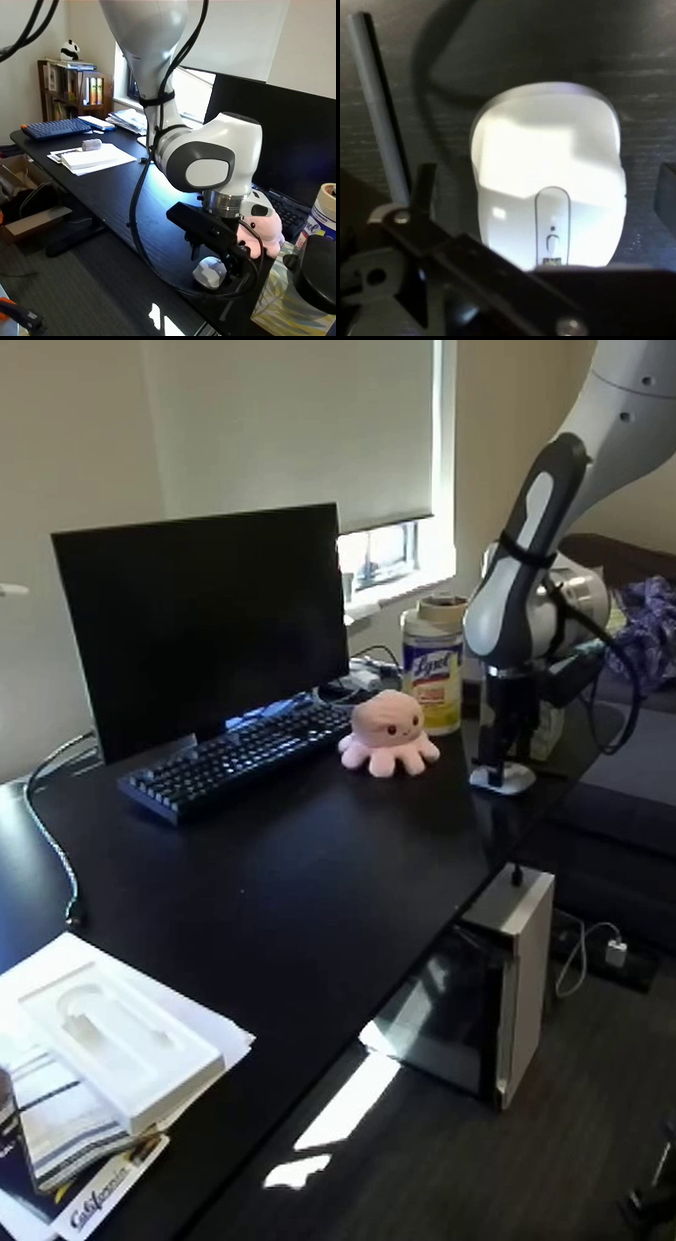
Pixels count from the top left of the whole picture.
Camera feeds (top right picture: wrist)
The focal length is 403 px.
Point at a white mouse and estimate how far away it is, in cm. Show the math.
Location: (552, 160)
Opposite edges: (475, 184), (623, 169)
Apparent size = sqrt((623 - 475)^2 + (184 - 169)^2) = 149 px
Actual size ≈ 5.7 cm
Depth = focal length * actual size / apparent size = 403 * 5.7 / 149 = 15.4 cm
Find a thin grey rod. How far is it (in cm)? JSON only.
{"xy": [378, 105], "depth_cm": 17.2}
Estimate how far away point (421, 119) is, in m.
0.178
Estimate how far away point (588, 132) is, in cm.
14.7
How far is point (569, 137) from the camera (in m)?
0.146
